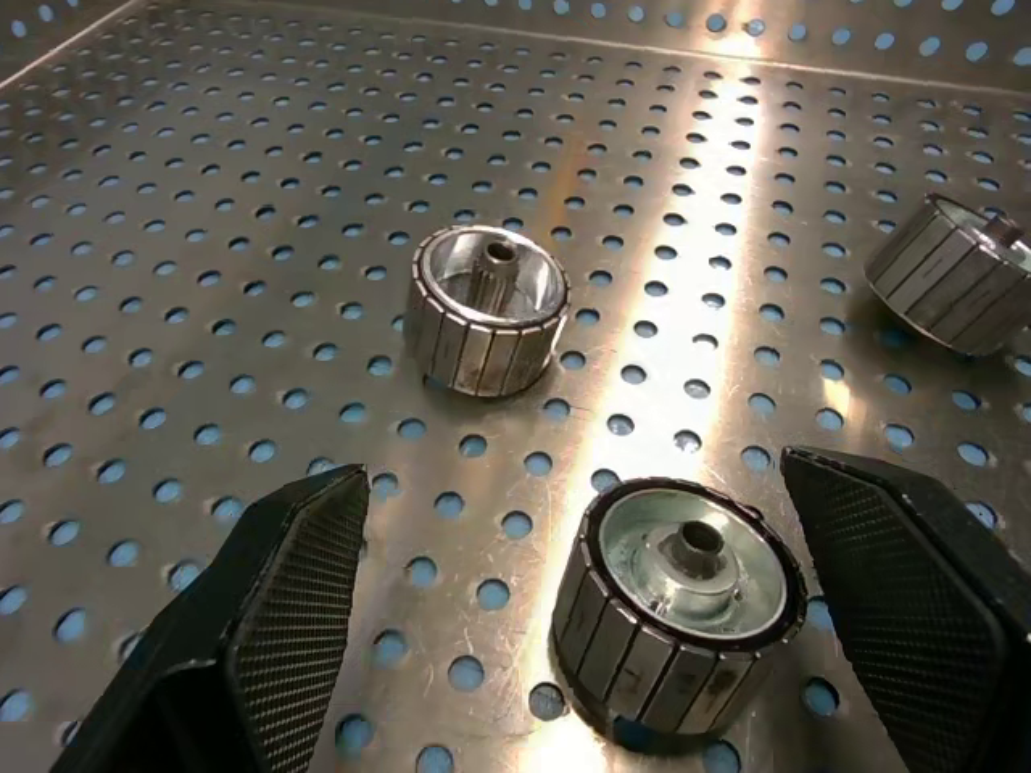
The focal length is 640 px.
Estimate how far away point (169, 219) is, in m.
0.199
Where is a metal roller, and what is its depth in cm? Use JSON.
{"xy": [488, 297], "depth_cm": 14.5}
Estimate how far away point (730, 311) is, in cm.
17.3
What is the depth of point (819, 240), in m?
0.192
